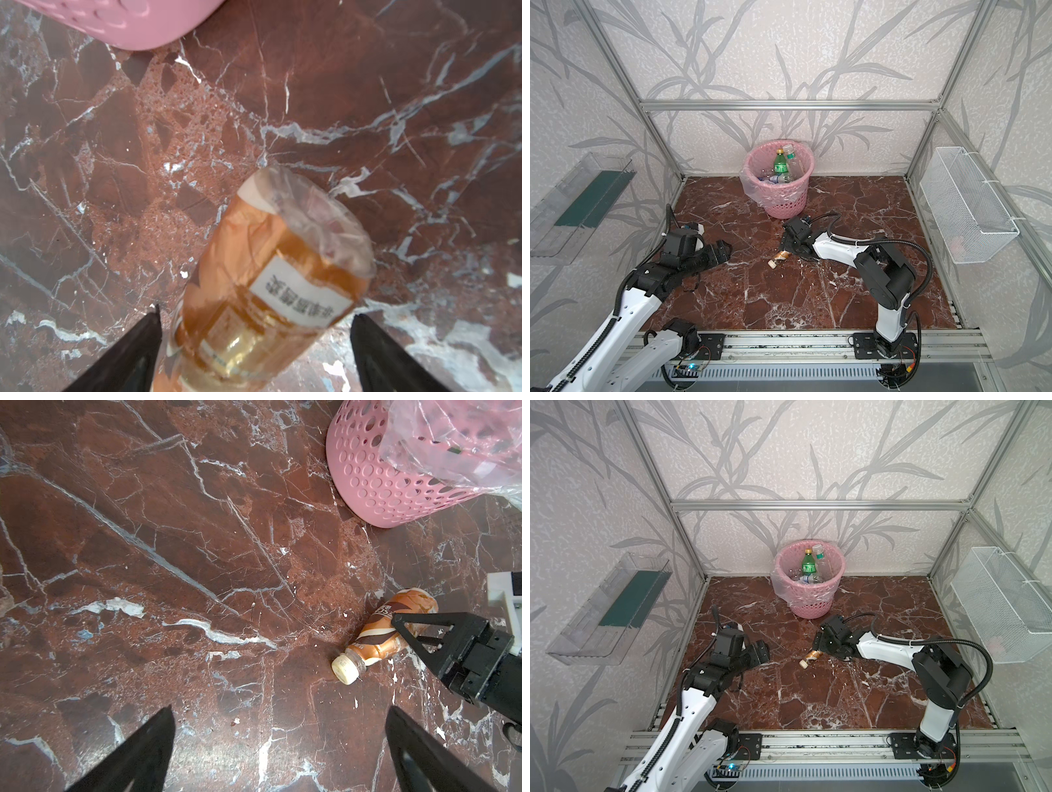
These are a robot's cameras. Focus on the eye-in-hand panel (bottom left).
Input: How far should the end effector advance along its axis to be level with the pink lattice bin @ (374, 485)? Give it in centimetres.
Output: About 25.0 cm.
Input: Is the pink lattice bin @ (374, 485) on the gripper's right or left side?
Output: Going by the photo, right.
Input: Up or down in the image to point at the pink lattice bin @ (374, 485)?
Output: Up, as the camera sees it.
